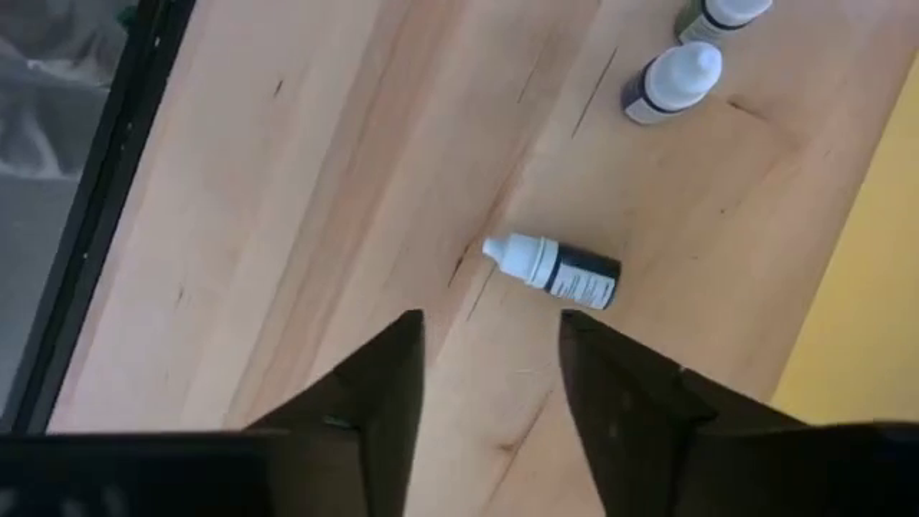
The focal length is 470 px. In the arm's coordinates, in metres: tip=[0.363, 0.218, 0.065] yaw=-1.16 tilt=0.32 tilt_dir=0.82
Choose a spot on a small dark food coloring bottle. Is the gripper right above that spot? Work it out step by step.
Small dark food coloring bottle: at (557, 270)
Going straight down, the gripper lands at: (508, 291)
Offset right in the picture: about 0.017 m
Offset up in the picture: about 0.009 m
Picture right, in the arm's axes = (cos(yaw), sin(yaw)) = (cos(-1.16), sin(-1.16)) = (0.399, -0.917)
Picture up, in the arm's axes = (-sin(yaw), cos(yaw)) = (0.917, 0.399)
Move = offset right * picture right + offset up * picture up = 0.017 * (0.399, -0.917) + 0.009 * (0.917, 0.399) = (0.015, -0.012) m
Goal = tip + move = (0.363, 0.218) + (0.015, -0.012) = (0.378, 0.206) m
Distance to move = sqrt(0.015^2 + (-0.012)^2) = 0.019 m
Lined up (within 0.02 m)? 0.019 < 0.02, so yes
